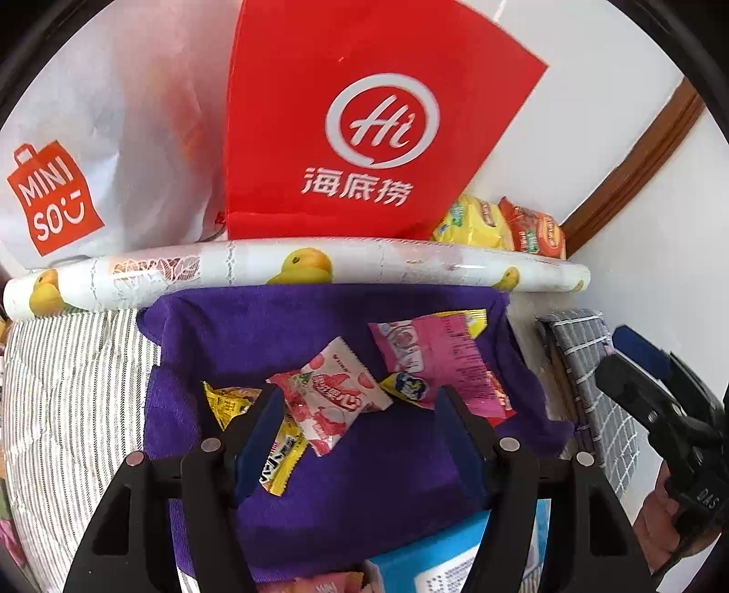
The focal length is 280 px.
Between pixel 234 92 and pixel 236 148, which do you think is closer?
pixel 234 92

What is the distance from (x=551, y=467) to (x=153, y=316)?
255mm

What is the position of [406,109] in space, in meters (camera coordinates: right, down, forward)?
(0.033, -0.147, 0.157)

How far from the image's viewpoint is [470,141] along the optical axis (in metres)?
0.189

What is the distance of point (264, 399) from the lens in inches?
3.90

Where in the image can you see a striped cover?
(68,392)

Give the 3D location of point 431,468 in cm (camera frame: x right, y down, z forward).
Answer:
(6.0, 12.5, 20.3)

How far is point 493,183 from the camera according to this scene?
0.384 metres

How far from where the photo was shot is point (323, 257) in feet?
0.698

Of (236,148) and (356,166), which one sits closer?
(236,148)

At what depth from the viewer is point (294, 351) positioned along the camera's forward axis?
222 millimetres

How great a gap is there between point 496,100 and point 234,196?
0.229 metres

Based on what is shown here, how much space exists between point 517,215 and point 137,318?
0.541 meters

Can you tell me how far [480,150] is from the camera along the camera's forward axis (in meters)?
0.200

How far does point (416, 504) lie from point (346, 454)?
0.236 feet

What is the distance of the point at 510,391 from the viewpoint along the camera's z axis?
25.2 centimetres

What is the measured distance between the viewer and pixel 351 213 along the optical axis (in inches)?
9.77

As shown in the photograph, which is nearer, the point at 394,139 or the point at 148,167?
the point at 148,167
